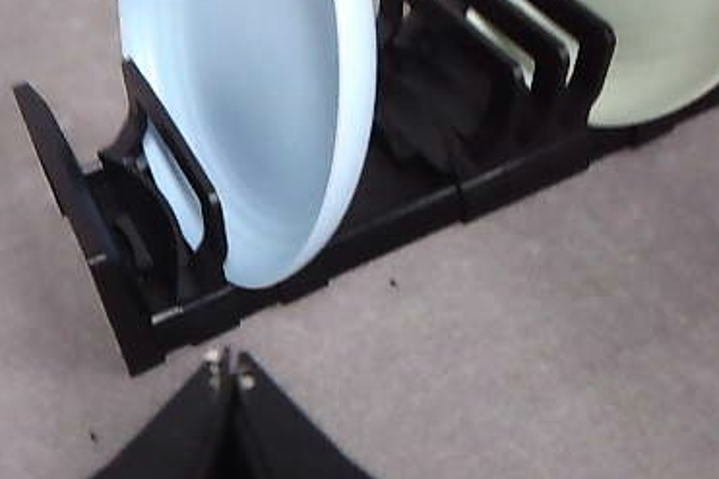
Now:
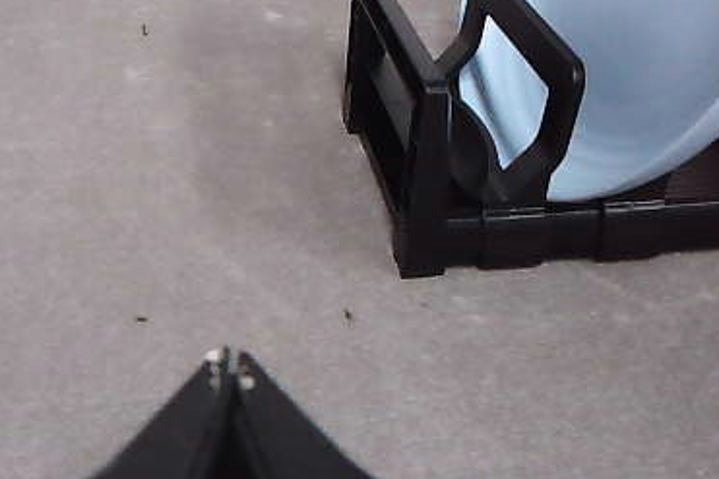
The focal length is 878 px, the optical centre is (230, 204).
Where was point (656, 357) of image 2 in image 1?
[334, 395]
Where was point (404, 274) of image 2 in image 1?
[133, 373]
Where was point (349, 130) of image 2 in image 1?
[62, 214]
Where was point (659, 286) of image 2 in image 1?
[333, 315]
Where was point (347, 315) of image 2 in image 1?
[92, 437]
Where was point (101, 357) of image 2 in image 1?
out of view
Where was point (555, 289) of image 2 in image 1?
[254, 347]
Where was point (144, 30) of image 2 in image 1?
out of view
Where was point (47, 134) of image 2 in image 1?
out of view
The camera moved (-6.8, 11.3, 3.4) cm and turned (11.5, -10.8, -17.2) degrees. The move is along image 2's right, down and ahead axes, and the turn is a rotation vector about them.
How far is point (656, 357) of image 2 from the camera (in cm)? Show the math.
Match in image 1: (334, 395)
Lens distortion: small
Corrected for the turn = (334, 395) rotated by (-11.5, 10.8, 17.2) degrees = (422, 651)
Parallax in y = 651 - 357 = 294 px
Pixels from centre = 651 - 204 = 447 px
Depth = (focal length × move down - pixels from centre × move ahead) / parallax = (878 × 11.3 - 447 × 3.4) / 294 = (9921.4 - 1519.8) / 294 = 8401.6 / 294 = 28.6 cm
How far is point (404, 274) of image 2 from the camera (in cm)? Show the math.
Match in image 1: (133, 373)
Lens distortion: small
Corrected for the turn = (133, 373) rotated by (-11.5, 10.8, 17.2) degrees = (221, 547)
Parallax in y = 547 - 274 = 273 px
Pixels from centre = 547 - 204 = 343 px
Depth = (focal length × move down - pixels from centre × move ahead) / parallax = (878 × 11.3 - 343 × 3.4) / 273 = (9921.4 - 1166.2) / 273 = 8755.2 / 273 = 32.1 cm
